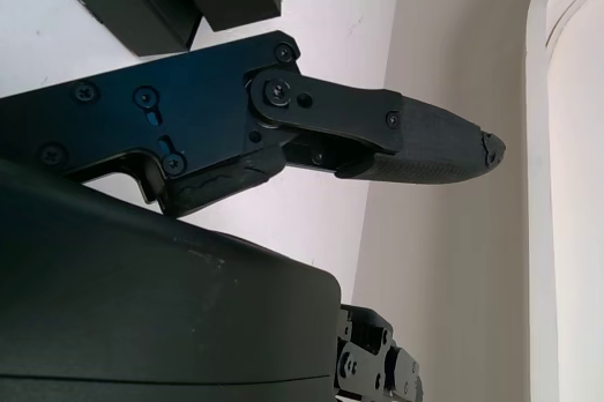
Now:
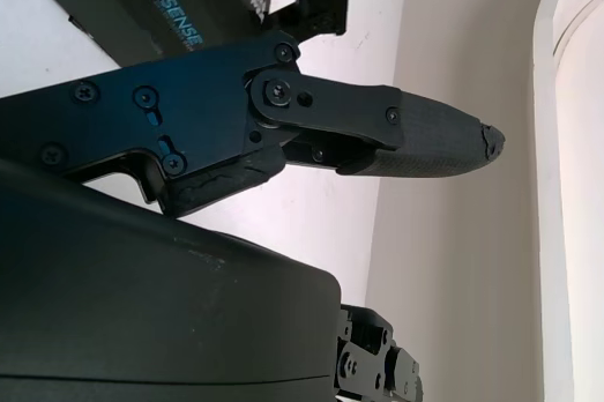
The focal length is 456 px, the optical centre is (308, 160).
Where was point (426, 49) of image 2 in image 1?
[421, 36]
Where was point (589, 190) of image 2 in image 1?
[579, 177]
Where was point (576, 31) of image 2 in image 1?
[570, 20]
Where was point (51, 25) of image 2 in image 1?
out of view
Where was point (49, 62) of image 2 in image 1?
[40, 26]
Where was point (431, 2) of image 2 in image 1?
out of view
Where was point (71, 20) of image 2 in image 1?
out of view
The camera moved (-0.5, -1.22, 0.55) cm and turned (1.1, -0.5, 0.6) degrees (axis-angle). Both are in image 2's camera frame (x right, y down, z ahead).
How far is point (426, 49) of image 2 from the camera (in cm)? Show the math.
Same point in image 1: (421, 36)
Lens distortion: small
Without the rotation = (421, 36) rotated by (-1.1, 0.5, -0.6) degrees = (423, 44)
Parallax in y = 44 - 49 = -5 px, too small to triangulate
Depth ≈ 97.0 cm
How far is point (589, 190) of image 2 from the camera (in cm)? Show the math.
Same point in image 1: (579, 177)
Lens distortion: small
Without the rotation = (579, 177) rotated by (-1.1, 0.5, -0.6) degrees = (585, 183)
Parallax in y = 183 - 190 = -7 px, too small to triangulate
Depth ≈ 77.6 cm
